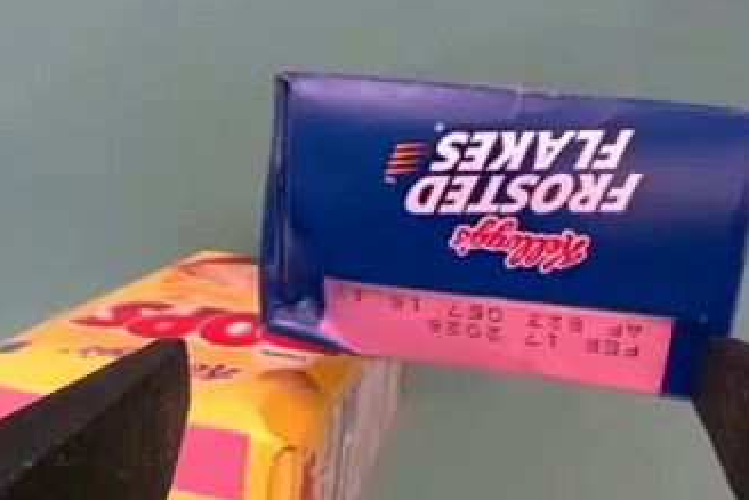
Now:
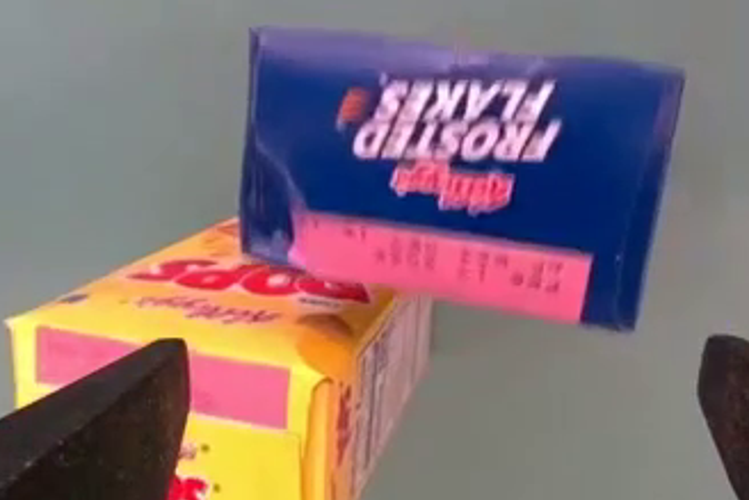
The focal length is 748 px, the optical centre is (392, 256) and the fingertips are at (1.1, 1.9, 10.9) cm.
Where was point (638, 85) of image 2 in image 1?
[725, 131]
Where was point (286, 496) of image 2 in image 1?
out of view
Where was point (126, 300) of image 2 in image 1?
[68, 349]
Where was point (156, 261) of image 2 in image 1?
[105, 304]
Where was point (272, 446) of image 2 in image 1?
out of view
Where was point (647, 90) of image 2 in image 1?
[734, 136]
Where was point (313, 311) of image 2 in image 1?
[277, 366]
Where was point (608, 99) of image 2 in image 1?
[693, 146]
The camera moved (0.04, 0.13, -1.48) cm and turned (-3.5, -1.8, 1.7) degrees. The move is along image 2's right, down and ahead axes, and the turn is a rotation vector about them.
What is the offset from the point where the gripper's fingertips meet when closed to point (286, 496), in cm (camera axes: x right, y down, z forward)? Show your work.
In image 1: out of view, so can't triangulate
Estimated depth ≈ 14.9 cm
Right of the camera = (x − centre x) × depth ÷ focal length = (286 − 392) × 14.9 ÷ 748 = -2.1 cm
Down from the camera = (y − centre y) × depth ÷ focal length = (496 − 256) × 14.9 ÷ 748 = 4.8 cm
Offset = (right, down, depth) − fingertips = (-2.1, 4.8, 14.9) − (1.1, 1.9, 10.9) = (-3.2, 2.9, 4.0) cm
Would the fingertips close on that exact spot? no
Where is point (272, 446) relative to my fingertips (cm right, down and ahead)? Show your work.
In image 1: out of view, so can't triangulate
Estimated depth ≈ 14.7 cm
Right of the camera = (x − centre x) × depth ÷ focal length = (272 − 392) × 14.7 ÷ 748 = -2.4 cm
Down from the camera = (y − centre y) × depth ÷ focal length = (446 − 256) × 14.7 ÷ 748 = 3.7 cm
Offset = (right, down, depth) − fingertips = (-2.4, 3.7, 14.7) − (1.1, 1.9, 10.9) = (-3.5, 1.8, 3.8) cm
Would the fingertips close on that exact spot? no
